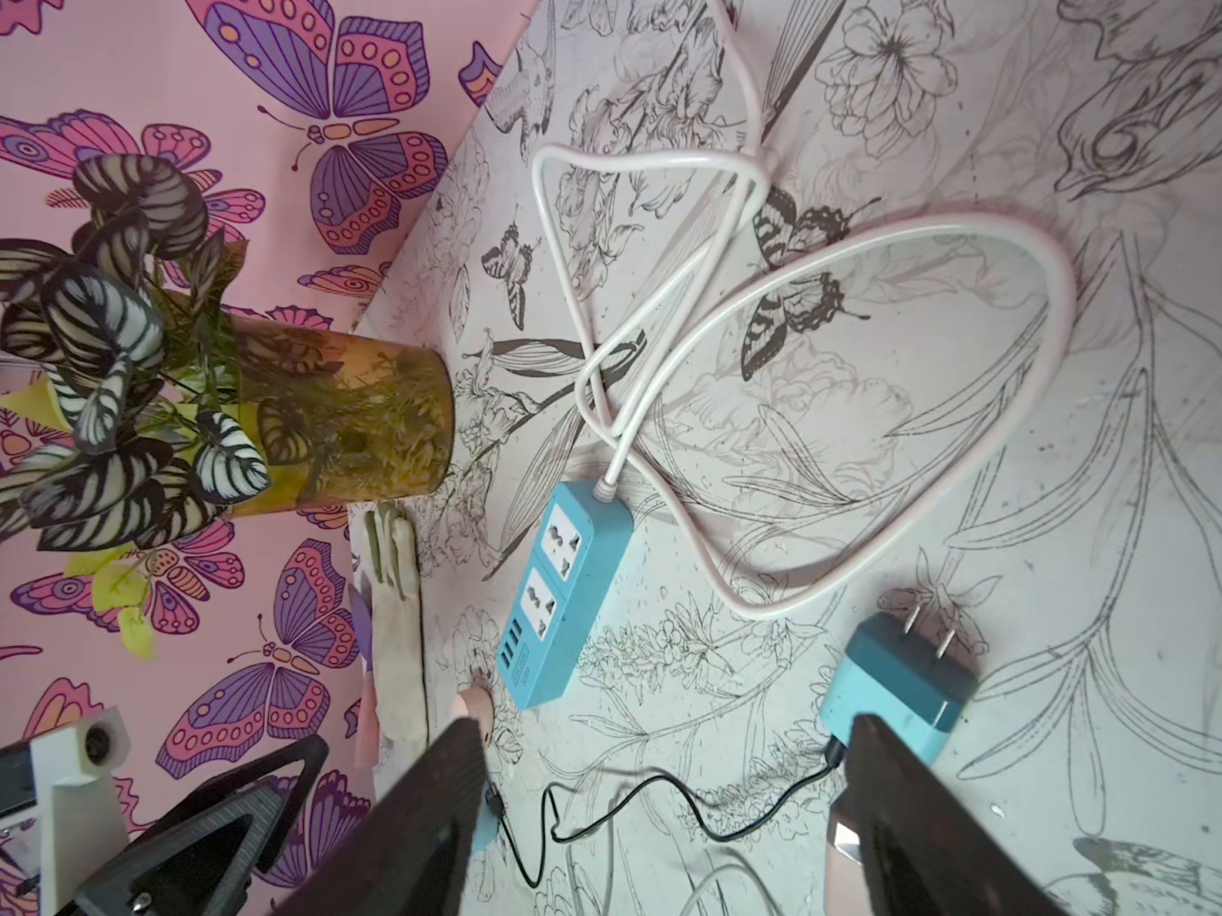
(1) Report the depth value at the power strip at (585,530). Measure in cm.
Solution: It's about 30.8 centimetres away.
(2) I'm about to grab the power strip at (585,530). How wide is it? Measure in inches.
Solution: Close to 2.2 inches.
